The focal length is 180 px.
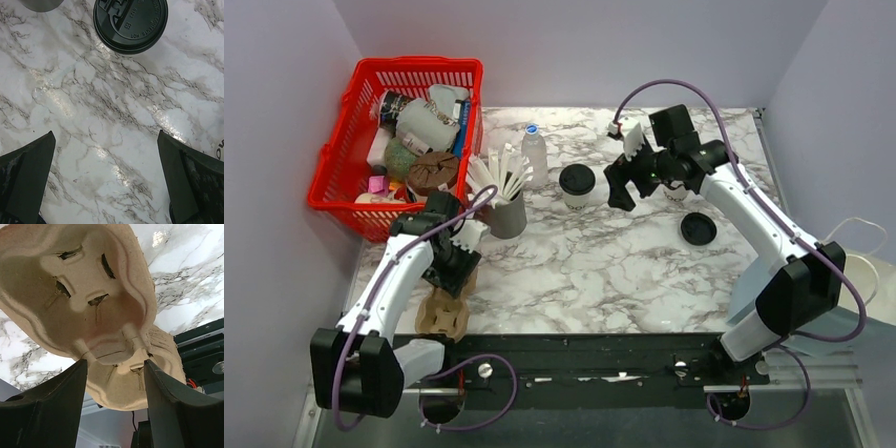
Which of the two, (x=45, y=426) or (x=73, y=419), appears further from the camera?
(x=73, y=419)

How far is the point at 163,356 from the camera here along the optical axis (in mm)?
163

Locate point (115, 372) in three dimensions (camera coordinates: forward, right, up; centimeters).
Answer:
(23.3, 0.5, -4.7)

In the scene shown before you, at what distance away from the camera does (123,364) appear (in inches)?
9.11

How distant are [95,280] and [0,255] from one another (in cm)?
7.1

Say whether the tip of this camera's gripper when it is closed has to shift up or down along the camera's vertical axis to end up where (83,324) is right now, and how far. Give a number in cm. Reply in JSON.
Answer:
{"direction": "up", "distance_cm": 3.2}

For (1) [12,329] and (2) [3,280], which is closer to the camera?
(2) [3,280]

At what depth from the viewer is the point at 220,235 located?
15.3cm

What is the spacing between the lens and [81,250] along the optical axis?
14.4 centimetres

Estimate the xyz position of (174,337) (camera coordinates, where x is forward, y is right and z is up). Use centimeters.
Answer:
(23.8, 8.3, -0.2)

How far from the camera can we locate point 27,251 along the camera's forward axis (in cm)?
10.9

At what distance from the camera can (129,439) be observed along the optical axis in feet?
1.586

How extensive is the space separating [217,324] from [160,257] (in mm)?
115

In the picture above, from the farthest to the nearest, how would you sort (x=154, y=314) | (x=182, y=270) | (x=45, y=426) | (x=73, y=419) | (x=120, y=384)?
(x=120, y=384) → (x=182, y=270) → (x=154, y=314) → (x=73, y=419) → (x=45, y=426)

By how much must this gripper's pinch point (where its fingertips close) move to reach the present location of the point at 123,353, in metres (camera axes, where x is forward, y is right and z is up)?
(0.009, 0.008, 0.006)

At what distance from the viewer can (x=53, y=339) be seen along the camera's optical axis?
15.8 centimetres

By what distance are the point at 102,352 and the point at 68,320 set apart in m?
0.045

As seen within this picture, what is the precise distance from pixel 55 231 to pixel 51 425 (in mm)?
97

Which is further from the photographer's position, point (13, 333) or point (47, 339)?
point (13, 333)

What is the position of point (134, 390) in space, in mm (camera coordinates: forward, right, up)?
(224, 28, -68)

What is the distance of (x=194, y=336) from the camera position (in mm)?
236

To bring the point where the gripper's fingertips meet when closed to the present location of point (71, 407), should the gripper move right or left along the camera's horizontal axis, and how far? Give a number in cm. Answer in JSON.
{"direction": "left", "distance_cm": 2.4}

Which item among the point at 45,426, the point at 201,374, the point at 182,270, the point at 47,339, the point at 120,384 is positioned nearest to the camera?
the point at 45,426

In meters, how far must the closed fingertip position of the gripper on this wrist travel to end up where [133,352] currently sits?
0.022

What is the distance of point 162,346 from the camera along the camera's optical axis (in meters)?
0.159

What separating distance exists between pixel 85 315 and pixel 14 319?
0.194 ft

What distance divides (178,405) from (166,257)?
0.505ft
